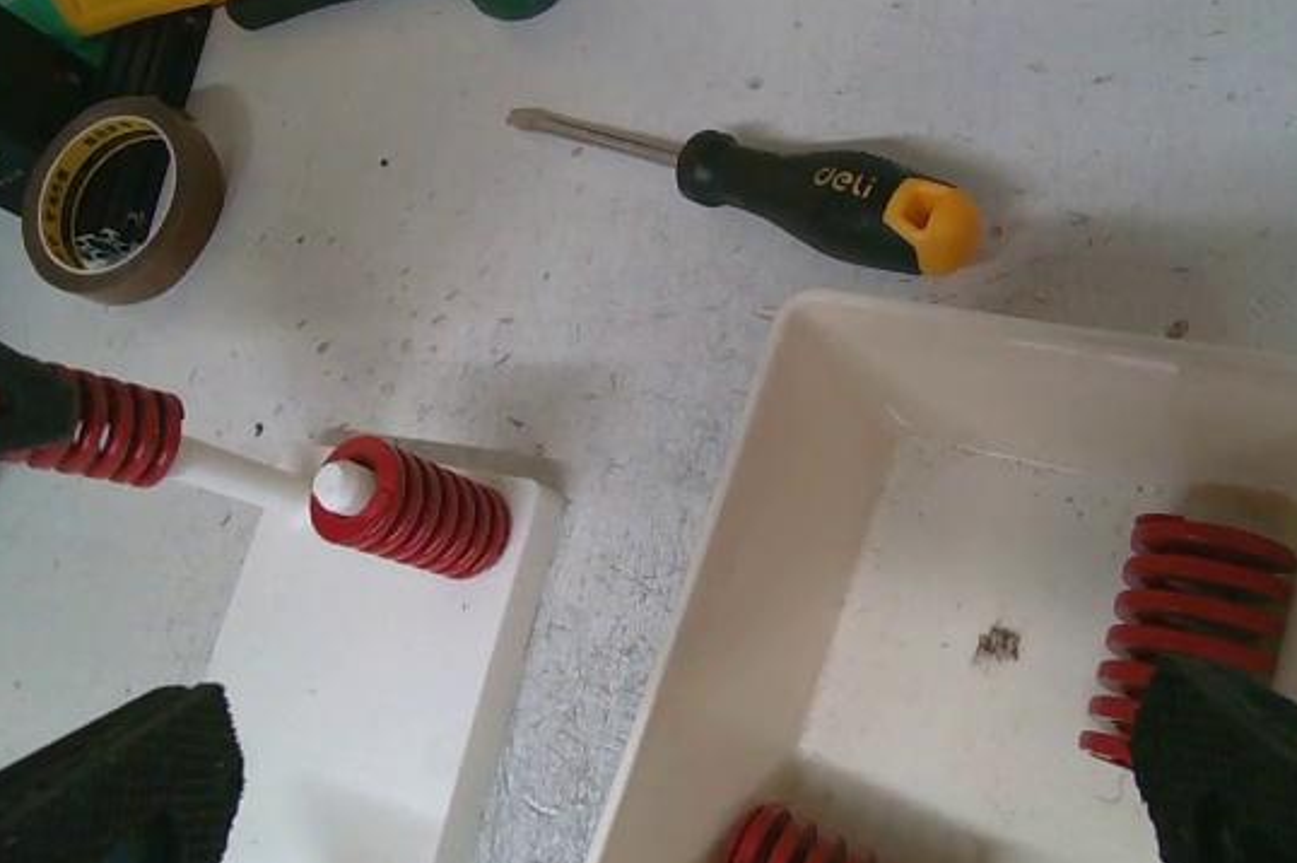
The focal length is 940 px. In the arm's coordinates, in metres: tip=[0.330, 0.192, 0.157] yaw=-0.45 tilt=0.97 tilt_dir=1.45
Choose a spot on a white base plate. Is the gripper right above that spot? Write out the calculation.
White base plate: pixel (370, 671)
Going straight down, the gripper lands at: (948, 774)
Error right in the picture ~ -0.170 m
Error up in the picture ~ 0.032 m
Picture right, in the arm's axes = (cos(yaw), sin(yaw)) = (cos(-0.45), sin(-0.45)) = (0.900, -0.435)
Picture up, in the arm's axes = (-sin(yaw), cos(yaw)) = (0.435, 0.900)
Move = error right * picture right + error up * picture up = -0.170 * (0.900, -0.435) + 0.032 * (0.435, 0.900) = (-0.139, 0.103) m
Target = tip + move = (0.330, 0.192) + (-0.139, 0.103) = (0.191, 0.295) m
Distance to move = sqrt((-0.139)**2 + 0.103**2) = 0.173 m
Lined up (within 0.02 m)? 0.173 >= 0.02, so no
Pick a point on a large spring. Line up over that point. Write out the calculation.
Large spring: pixel (1211, 586)
Going straight down, the gripper lands at: (948, 774)
Error right in the picture ~ 0.060 m
Error up in the picture ~ 0.032 m
Picture right, in the arm's axes = (cos(yaw), sin(yaw)) = (cos(-0.45), sin(-0.45)) = (0.900, -0.435)
Picture up, in the arm's axes = (-sin(yaw), cos(yaw)) = (0.435, 0.900)
Move = error right * picture right + error up * picture up = 0.060 * (0.900, -0.435) + 0.032 * (0.435, 0.900) = (0.068, 0.003) m
Target = tip + move = (0.330, 0.192) + (0.068, 0.003) = (0.398, 0.195) m
Distance to move = sqrt(0.068**2 + 0.003**2) = 0.068 m
Already lined up (within 0.02 m)? 0.068 >= 0.02, so no
